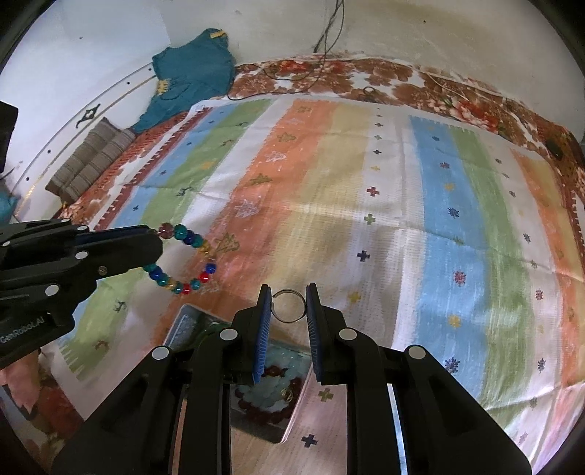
Prompt: Seen from the camera, which is farther off, point <360, 71> or the shallow metal tray seen at <182, 322>? Answer in a sentence.
Response: That's point <360, 71>.

Prompt: Report the depth value at point <239, 235>. Use cm. Tell me briefly.
Response: Roughly 32.6 centimetres from the viewpoint.

Prompt: Point <448, 261>: more than 20 centimetres from the lens or not?
Response: yes

Prompt: depth of point <140, 82>
Use cm. Tell me briefly.
Response: About 70.1 centimetres from the camera.

